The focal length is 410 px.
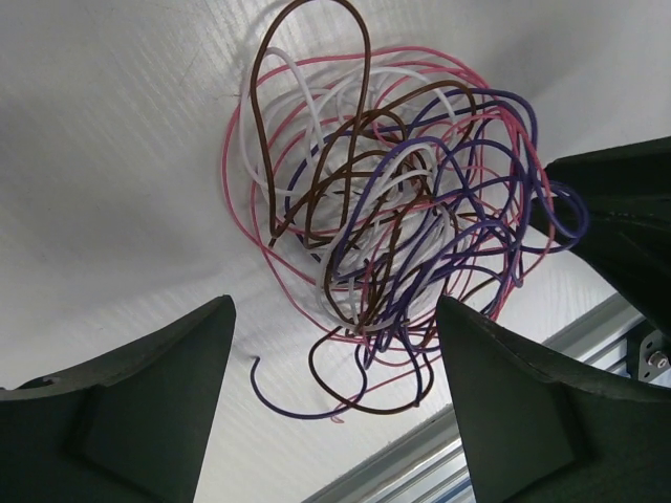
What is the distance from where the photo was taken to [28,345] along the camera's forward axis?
155mm

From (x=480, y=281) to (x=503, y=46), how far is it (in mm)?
111

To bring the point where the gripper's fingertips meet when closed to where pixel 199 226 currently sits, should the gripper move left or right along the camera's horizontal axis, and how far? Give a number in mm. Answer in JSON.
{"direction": "left", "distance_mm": 46}

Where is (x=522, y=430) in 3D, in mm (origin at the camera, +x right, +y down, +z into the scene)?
(39, 33, 80)

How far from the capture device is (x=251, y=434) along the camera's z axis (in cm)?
21.5

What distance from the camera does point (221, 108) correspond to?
13.7 cm

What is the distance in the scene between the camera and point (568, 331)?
0.874 ft

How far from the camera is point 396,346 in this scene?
0.713ft

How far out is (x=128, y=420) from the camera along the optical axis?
0.255 feet

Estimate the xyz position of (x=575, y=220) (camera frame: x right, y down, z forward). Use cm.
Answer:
(9.4, -1.6, 15.0)

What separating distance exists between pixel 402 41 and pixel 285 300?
112 millimetres

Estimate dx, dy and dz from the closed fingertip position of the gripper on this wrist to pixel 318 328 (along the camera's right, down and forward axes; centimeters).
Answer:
(-0.2, 1.5, 4.5)

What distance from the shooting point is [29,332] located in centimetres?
15.3

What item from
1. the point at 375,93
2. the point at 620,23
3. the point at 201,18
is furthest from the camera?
the point at 620,23

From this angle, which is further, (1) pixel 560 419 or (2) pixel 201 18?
(2) pixel 201 18

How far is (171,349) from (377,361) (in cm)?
13.9

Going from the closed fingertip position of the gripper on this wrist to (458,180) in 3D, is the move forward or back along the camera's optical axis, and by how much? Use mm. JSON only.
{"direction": "forward", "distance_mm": 24}

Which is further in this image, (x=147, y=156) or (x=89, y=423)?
(x=147, y=156)

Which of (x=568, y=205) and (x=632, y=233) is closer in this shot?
(x=632, y=233)

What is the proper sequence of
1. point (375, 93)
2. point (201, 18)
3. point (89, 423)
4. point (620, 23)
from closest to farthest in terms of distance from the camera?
point (89, 423) → point (201, 18) → point (375, 93) → point (620, 23)

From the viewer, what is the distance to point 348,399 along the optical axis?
225 mm

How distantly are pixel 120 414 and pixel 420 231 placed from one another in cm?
12.3

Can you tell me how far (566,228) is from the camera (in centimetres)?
14.7

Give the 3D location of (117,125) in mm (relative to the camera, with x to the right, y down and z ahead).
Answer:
(-66, -44, 130)

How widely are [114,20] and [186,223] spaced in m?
0.066

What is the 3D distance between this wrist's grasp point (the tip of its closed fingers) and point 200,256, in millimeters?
52
